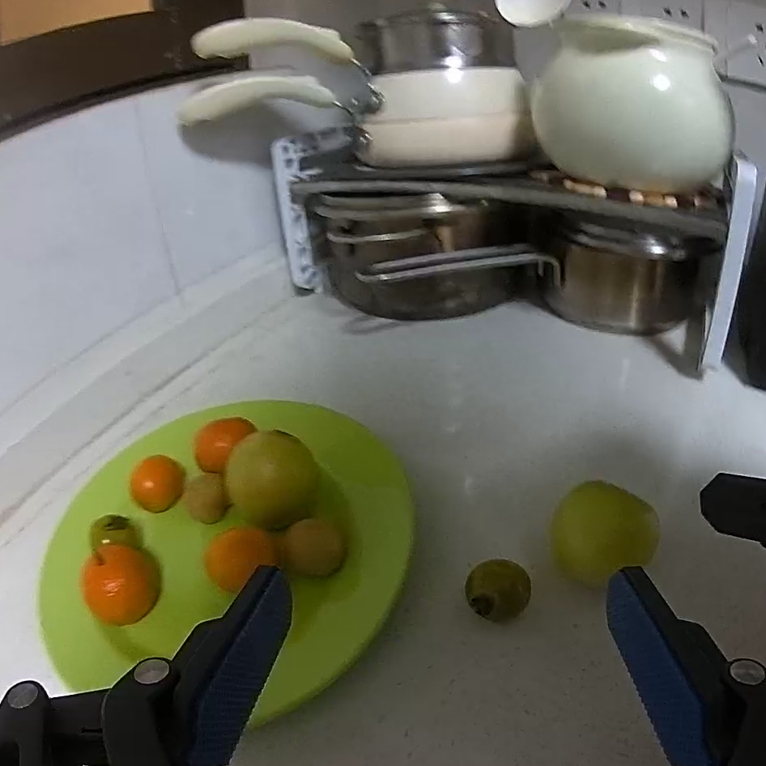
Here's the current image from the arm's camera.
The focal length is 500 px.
**If arms enter from the left and right edges of the photo and the nearer arm always does the grasp, should the left arm take the green apple?**
No.

**Rotating the image by a half turn, which half holds the metal rack at (504, 191), left or right?**
Left.

